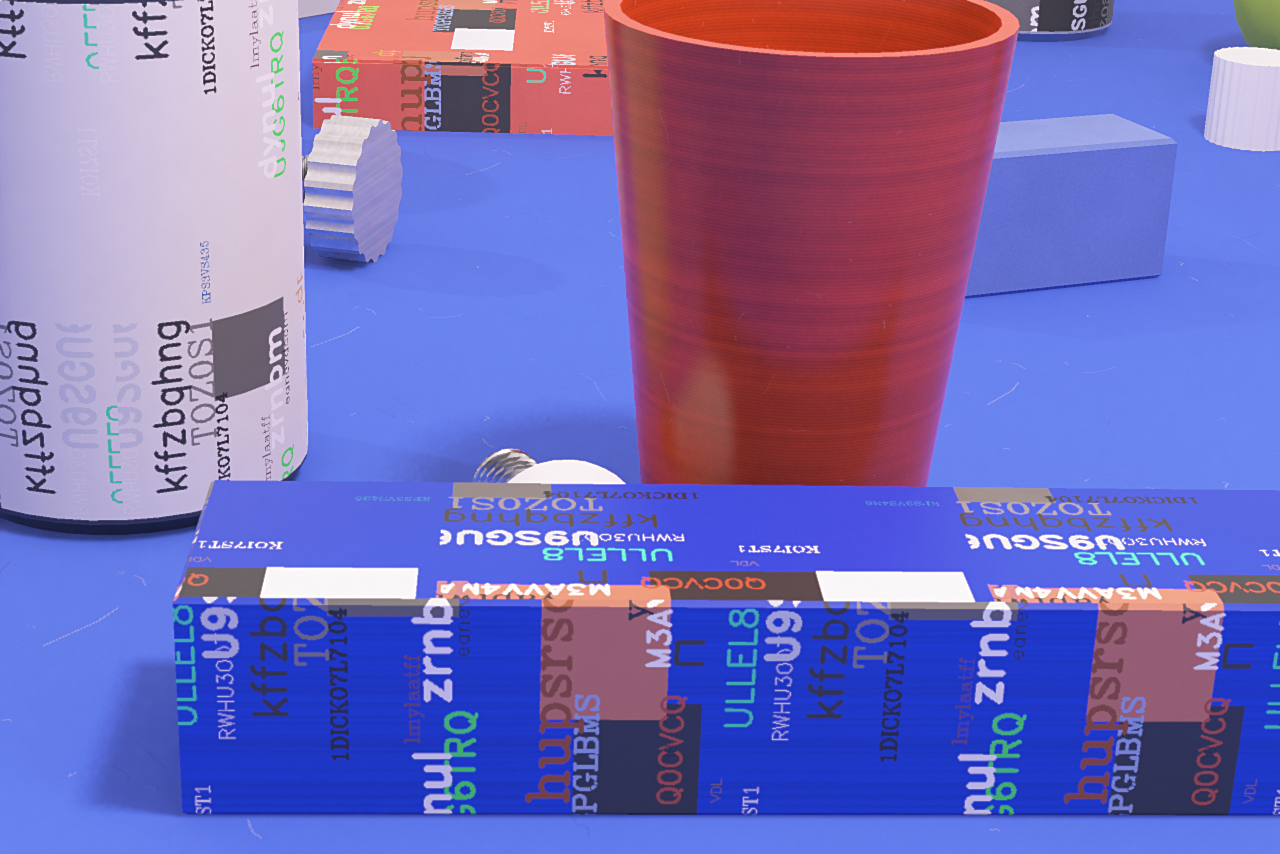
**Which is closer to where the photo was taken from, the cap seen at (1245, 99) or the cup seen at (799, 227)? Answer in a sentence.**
The cup is closer to the camera.

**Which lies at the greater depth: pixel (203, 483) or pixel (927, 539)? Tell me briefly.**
Pixel (203, 483), I'd say.

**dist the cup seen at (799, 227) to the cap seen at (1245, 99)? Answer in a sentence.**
That's roughly 411 mm.

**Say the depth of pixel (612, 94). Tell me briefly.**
Close to 411 mm.

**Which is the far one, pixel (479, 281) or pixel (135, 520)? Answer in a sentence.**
My answer is pixel (479, 281).

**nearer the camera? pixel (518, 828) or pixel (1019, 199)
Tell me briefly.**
Should be pixel (518, 828).

